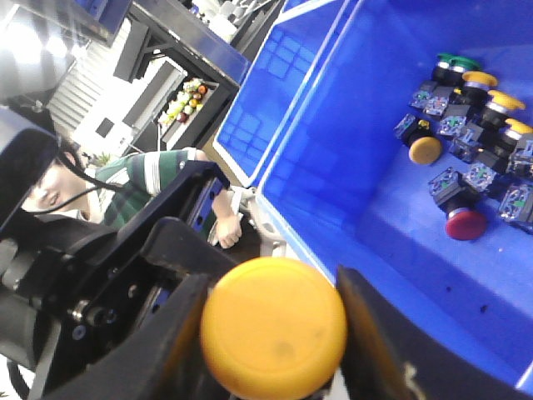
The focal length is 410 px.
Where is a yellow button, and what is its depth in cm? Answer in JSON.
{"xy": [272, 331], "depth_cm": 9.7}
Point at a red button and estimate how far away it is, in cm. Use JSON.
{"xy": [467, 225], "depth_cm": 41.0}
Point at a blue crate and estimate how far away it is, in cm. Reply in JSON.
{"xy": [343, 191], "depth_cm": 58.2}
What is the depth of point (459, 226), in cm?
41.2
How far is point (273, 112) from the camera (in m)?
0.966
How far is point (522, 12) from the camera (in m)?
0.411
